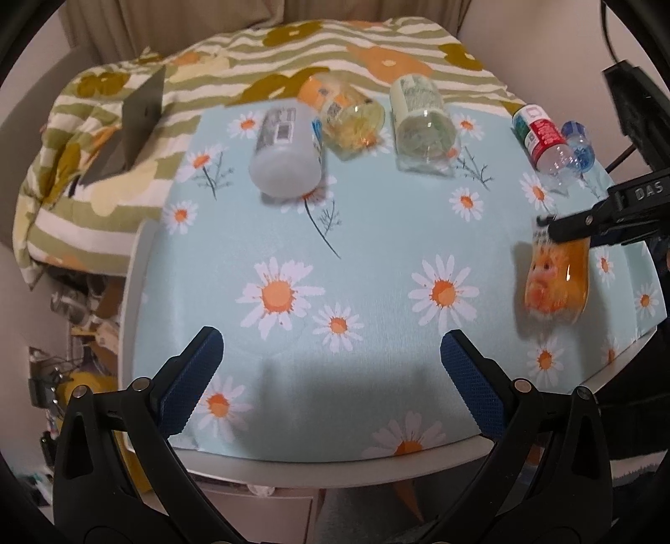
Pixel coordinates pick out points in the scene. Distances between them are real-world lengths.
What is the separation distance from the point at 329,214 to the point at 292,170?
5.2cm

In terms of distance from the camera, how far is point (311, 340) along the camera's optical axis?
18.3 centimetres

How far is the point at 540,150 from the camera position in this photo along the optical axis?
0.773 ft

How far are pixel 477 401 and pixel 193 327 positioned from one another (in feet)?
0.653

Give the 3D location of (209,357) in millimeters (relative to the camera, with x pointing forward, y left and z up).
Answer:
(92, 51, -42)

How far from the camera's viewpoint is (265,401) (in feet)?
0.532

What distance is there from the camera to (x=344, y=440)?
151mm

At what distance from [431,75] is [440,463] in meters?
0.940

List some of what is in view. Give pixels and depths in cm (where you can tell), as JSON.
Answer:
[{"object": "cup", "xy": [557, 276]}, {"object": "daisy-print tablecloth", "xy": [377, 234], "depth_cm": 21.8}, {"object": "striped blanket", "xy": [104, 138]}]

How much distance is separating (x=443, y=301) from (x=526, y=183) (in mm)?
211

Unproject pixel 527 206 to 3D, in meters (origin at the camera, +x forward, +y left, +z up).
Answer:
(0.236, -0.228, 0.058)

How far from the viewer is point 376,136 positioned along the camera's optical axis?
0.830ft

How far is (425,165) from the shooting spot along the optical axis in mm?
251

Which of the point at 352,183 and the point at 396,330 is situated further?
the point at 352,183

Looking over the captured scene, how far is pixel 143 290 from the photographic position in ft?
0.565

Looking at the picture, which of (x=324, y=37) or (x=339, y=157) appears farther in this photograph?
(x=324, y=37)

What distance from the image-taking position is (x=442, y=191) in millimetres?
238
